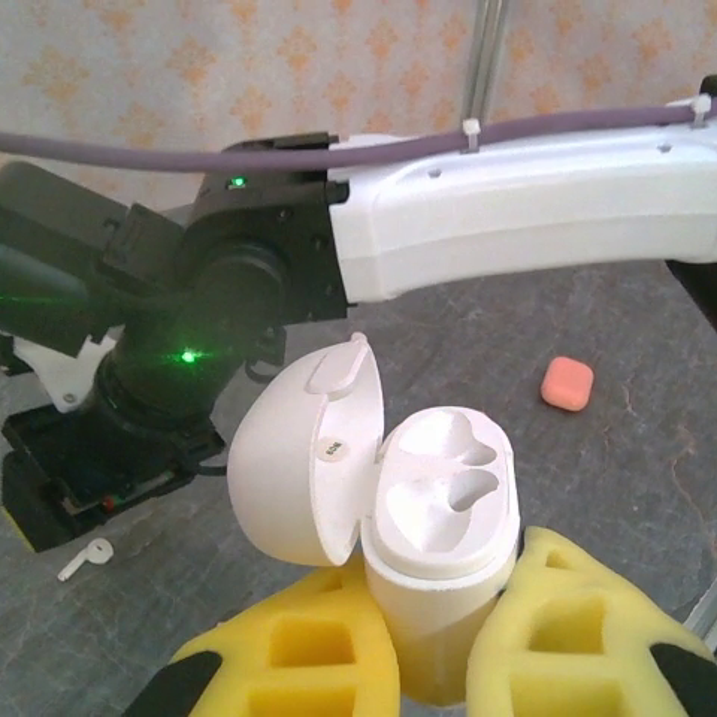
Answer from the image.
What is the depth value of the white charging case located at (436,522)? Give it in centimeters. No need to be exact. 8 cm
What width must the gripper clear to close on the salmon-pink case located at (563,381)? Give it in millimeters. 46 mm
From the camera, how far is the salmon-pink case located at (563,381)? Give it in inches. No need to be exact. 22 in
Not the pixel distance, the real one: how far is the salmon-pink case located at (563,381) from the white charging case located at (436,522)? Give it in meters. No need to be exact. 0.49 m
